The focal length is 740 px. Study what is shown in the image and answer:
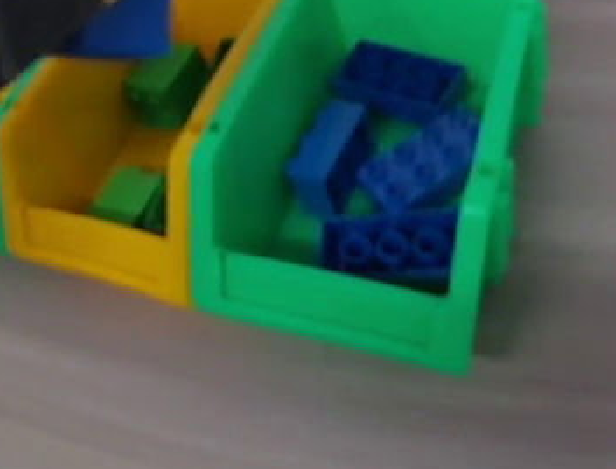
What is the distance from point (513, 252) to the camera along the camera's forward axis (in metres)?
0.319

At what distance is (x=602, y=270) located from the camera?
0.302 m

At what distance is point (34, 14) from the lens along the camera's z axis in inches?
6.55

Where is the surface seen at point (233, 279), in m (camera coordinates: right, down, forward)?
(-0.031, 0.018, 0.301)

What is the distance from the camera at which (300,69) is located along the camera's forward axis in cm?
34.4

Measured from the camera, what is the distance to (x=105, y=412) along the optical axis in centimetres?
33.1

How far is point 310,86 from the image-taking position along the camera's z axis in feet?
1.175

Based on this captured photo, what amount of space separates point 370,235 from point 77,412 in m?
0.164

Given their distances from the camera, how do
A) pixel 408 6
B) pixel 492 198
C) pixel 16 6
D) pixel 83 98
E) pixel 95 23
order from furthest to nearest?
pixel 83 98
pixel 408 6
pixel 492 198
pixel 95 23
pixel 16 6

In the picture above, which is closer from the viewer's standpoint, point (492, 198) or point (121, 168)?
point (492, 198)

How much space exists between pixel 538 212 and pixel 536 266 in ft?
0.094

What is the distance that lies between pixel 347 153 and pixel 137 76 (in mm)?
143

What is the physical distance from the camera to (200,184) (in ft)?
0.961

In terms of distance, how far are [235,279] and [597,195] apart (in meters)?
0.169

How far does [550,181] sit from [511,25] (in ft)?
0.271

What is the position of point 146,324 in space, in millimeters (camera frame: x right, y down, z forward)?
(-80, 45, 353)

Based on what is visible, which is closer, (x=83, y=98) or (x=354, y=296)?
(x=354, y=296)

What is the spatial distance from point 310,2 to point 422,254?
5.26 inches

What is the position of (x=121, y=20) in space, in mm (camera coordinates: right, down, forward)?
(-57, -62, 207)

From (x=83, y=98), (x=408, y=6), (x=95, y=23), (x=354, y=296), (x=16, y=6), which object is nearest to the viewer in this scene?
(x=16, y=6)

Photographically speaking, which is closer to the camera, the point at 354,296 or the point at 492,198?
the point at 492,198

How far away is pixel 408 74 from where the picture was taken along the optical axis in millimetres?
363

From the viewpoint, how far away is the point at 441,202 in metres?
0.327
